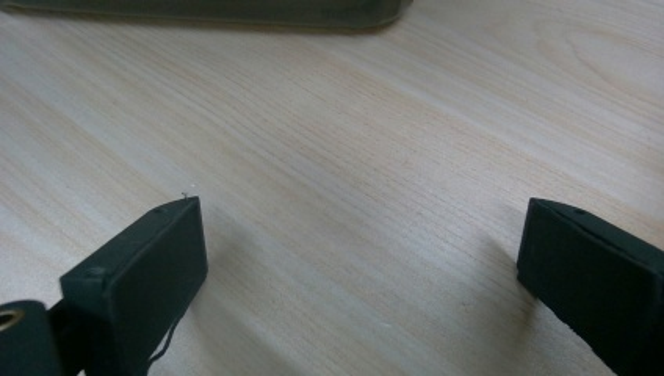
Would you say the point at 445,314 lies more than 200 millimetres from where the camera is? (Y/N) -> N
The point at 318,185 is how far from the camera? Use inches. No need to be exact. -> 4 inches
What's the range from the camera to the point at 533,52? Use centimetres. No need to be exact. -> 14 centimetres
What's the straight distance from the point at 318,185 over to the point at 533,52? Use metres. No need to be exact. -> 0.11 metres
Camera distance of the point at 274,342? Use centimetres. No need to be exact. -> 9 centimetres
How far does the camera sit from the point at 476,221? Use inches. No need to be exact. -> 4 inches
